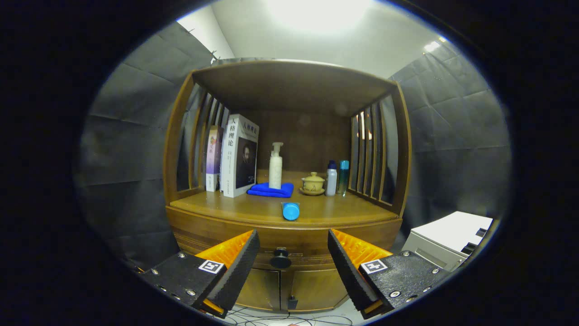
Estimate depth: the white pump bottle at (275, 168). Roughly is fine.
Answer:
From the lens, the white pump bottle at (275, 168) is about 51 centimeters away.
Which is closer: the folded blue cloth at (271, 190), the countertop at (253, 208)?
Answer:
Comparing the folded blue cloth at (271, 190) and the countertop at (253, 208), the smaller distance from the camera belongs to the countertop.
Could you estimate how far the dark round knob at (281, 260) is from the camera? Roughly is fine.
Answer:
The estimated depth of the dark round knob at (281, 260) from the camera is 21 centimeters.
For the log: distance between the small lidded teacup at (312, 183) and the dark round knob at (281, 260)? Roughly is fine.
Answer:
The Euclidean distance from the small lidded teacup at (312, 183) to the dark round knob at (281, 260) measures 32 centimeters.
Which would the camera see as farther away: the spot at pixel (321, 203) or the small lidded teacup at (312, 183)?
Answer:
Of the spot at pixel (321, 203) and the small lidded teacup at (312, 183), the more distant from the viewpoint is the small lidded teacup at (312, 183).
